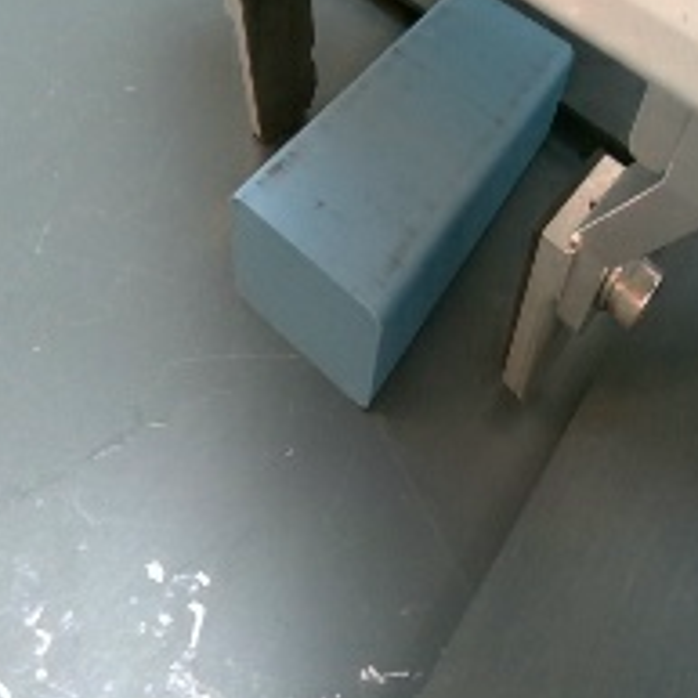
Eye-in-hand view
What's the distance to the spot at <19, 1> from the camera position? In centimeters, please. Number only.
18.6
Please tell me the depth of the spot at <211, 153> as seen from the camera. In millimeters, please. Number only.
162
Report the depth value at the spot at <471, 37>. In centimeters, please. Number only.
15.5
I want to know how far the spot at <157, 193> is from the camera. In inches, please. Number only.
6.0
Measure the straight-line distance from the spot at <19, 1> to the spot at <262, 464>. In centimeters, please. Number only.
15.2
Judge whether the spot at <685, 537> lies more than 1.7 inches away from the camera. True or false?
True
